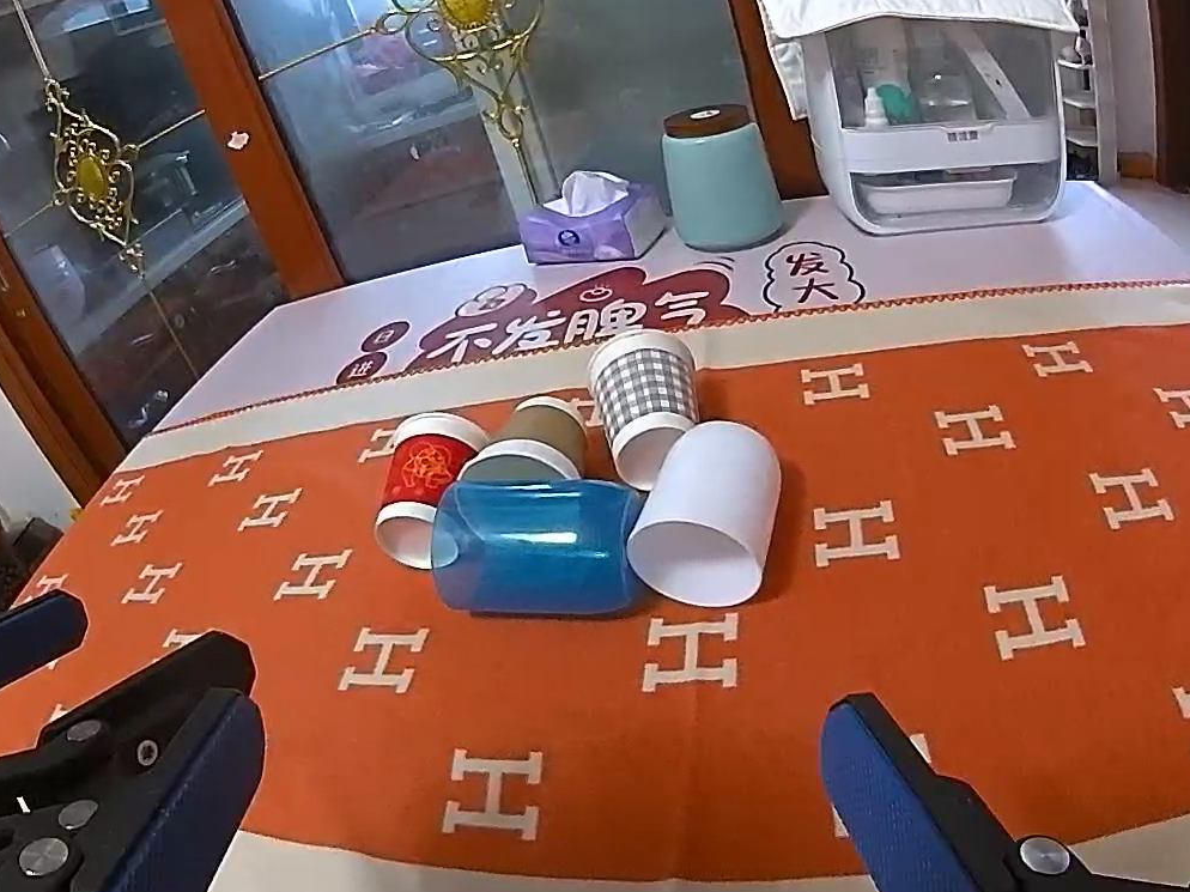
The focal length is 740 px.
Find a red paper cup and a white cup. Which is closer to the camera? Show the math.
Red paper cup: pixel (424, 487), depth ~ 44.2 cm
White cup: pixel (709, 511), depth ~ 34.8 cm
Compare the depths: 34.8 < 44.2
Closer: white cup
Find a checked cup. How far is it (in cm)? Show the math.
Location: (643, 404)
Endpoints: (599, 418), (696, 399)
Size in the image = sqrt((696 - 599)**2 + (418 - 399)**2) = 99 px
Physical size ~ 6.2 cm
Distance from the camera = focal length * physical size / size in the image = 740 * 6.2 / 99 = 46.3 cm
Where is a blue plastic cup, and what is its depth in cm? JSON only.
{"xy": [538, 547], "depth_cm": 37.9}
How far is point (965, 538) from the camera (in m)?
0.352
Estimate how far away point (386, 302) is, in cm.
88.9
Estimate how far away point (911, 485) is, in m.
0.394
